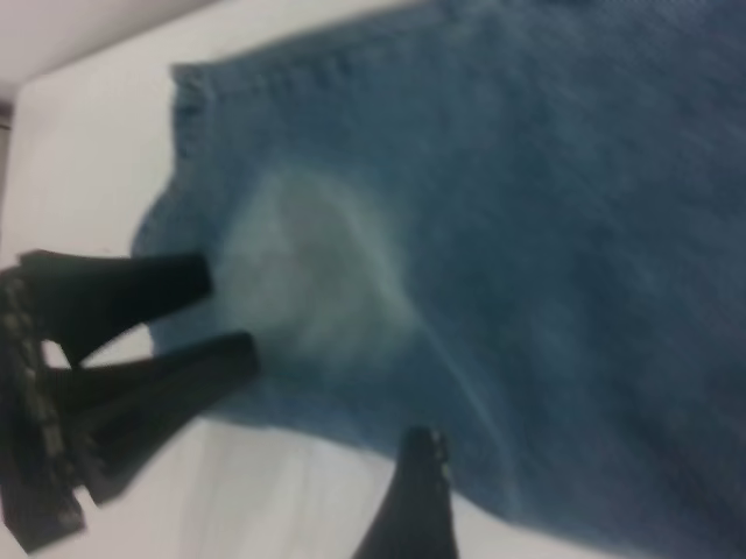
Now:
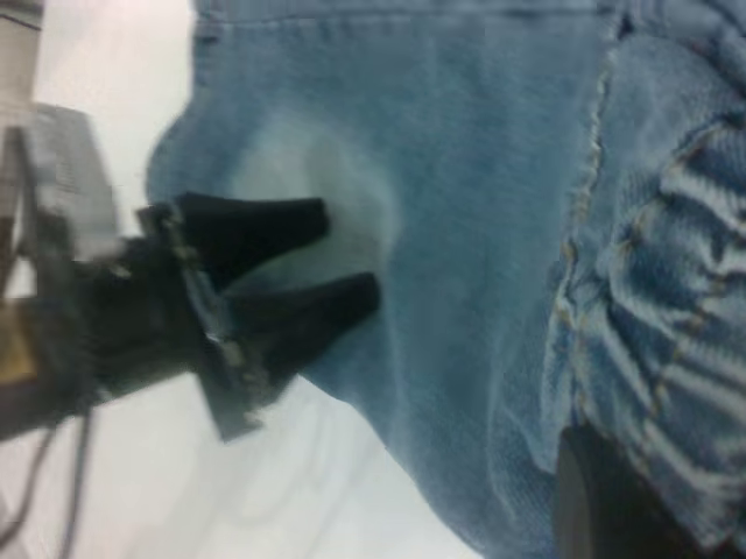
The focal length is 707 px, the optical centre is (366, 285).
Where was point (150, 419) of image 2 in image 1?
[136, 507]
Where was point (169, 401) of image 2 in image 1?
[154, 483]
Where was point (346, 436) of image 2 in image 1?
[347, 491]
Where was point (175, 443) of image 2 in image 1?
[163, 529]
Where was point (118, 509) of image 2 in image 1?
out of view
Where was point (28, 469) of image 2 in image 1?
out of view
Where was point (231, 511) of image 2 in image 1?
out of view
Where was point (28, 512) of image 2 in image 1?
out of view
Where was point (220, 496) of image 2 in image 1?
out of view
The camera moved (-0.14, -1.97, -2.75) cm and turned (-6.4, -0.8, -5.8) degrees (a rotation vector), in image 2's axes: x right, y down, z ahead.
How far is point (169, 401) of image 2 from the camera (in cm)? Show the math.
Match in image 1: (154, 483)
Lens distortion: small
Without the rotation = (154, 483) rotated by (6.4, 0.8, 5.8) degrees = (155, 378)
Parallax in y = 378 − 401 = -23 px
Pixels from centre = 378 − 285 = 93 px
Depth = (focal length × move down − pixels from centre × move ahead) ÷ parallax = (707 × (-1.97) − 93 × (-2.75)) ÷ (-23) = (-1392.79 − (-255.75)) ÷ (-23) = -1137.04 ÷ (-23) = 49.4 cm
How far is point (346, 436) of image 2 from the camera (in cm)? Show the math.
Match in image 1: (347, 491)
Lens distortion: small
Without the rotation = (347, 491) rotated by (6.4, 0.8, 5.8) degrees = (341, 405)
Parallax in y = 405 − 436 = -31 px
Pixels from centre = 405 − 285 = 120 px
Depth = (focal length × move down − pixels from centre × move ahead) ÷ parallax = (707 × (-1.97) − 120 × (-2.75)) ÷ (-31) = (-1392.79 − (-330)) ÷ (-31) = -1062.79 ÷ (-31) = 34.3 cm
